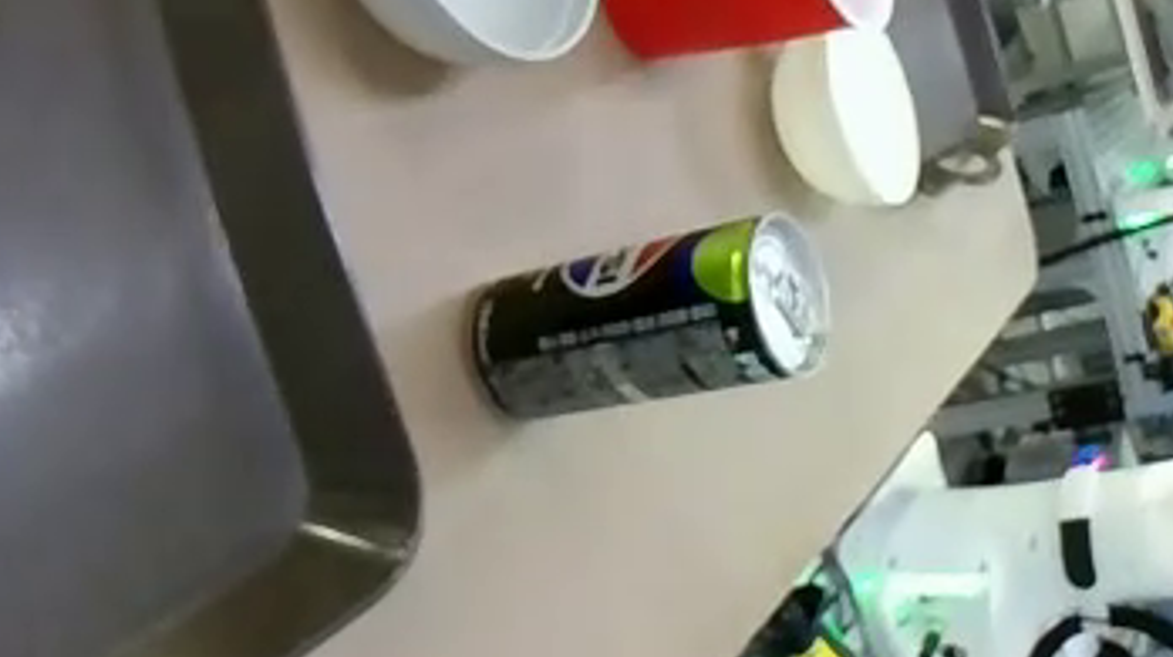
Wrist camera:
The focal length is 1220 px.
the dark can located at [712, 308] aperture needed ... 2 inches.
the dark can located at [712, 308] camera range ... 15 inches.
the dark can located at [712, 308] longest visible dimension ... 5 inches.
